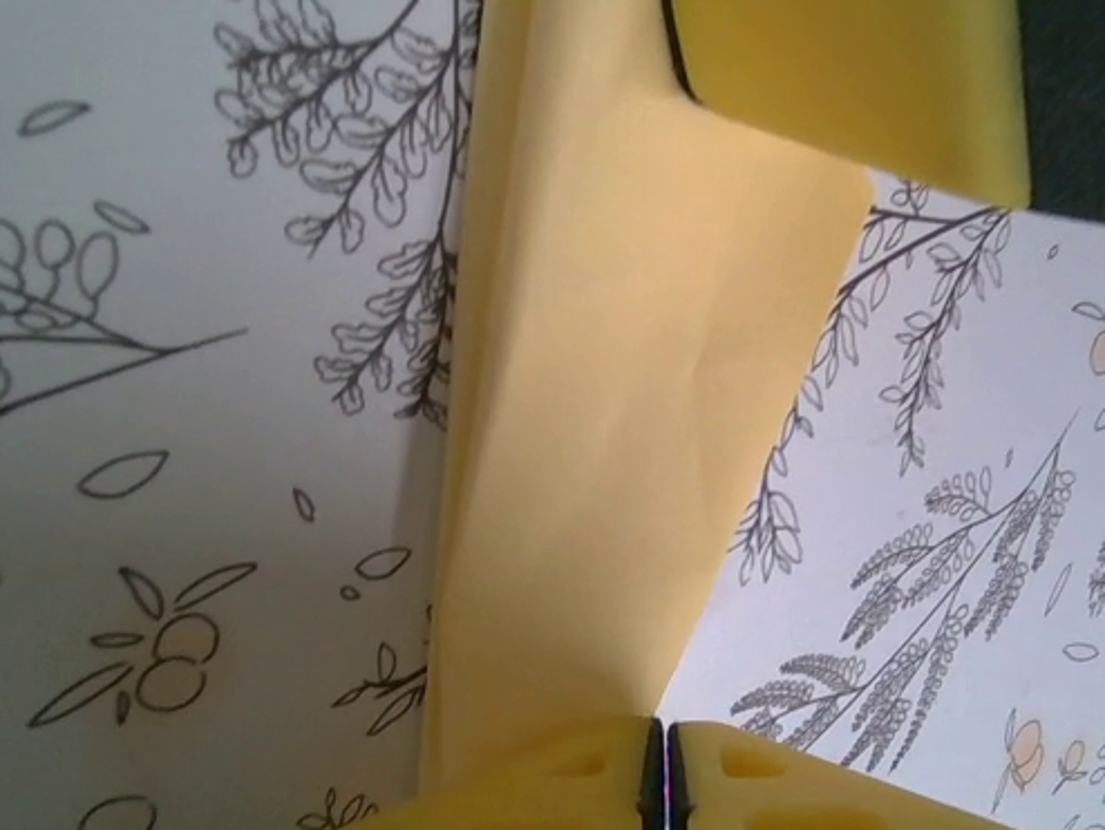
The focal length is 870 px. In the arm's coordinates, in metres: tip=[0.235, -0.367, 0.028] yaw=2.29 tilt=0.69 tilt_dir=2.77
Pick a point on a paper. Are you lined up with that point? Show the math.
Paper: pixel (658, 247)
Going straight down, the gripper lands at: (610, 720)
Error right in the image: about 0.006 m
Error up in the image: about 0.055 m
Image right, in the arm's axes = (cos(yaw), sin(yaw)) = (cos(2.29), sin(2.29)) = (-0.659, 0.752)
Image up, in the arm's axes = (-sin(yaw), cos(yaw)) = (-0.752, -0.659)
Move = error right * image right + error up * image up = 0.006 * (-0.659, 0.752) + 0.055 * (-0.752, -0.659) = (-0.045, -0.032) m
Target = tip + move = (0.235, -0.367) + (-0.045, -0.032) = (0.190, -0.399) m
Distance to move = sqrt((-0.045)^2 + (-0.032)^2) = 0.055 m
Lined up (within 0.02 m)? 0.055 >= 0.02, so no
